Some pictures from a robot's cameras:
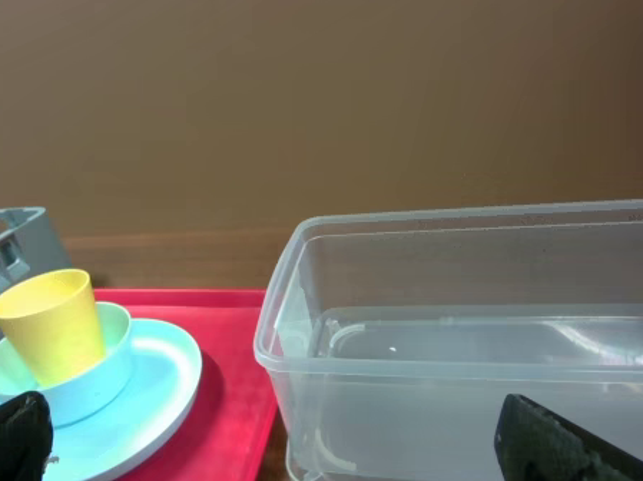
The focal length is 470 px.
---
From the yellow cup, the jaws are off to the right as seen in the photo.
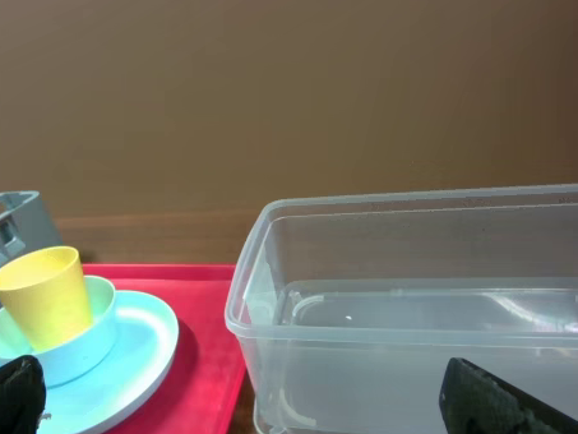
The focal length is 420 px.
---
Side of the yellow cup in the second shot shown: left.
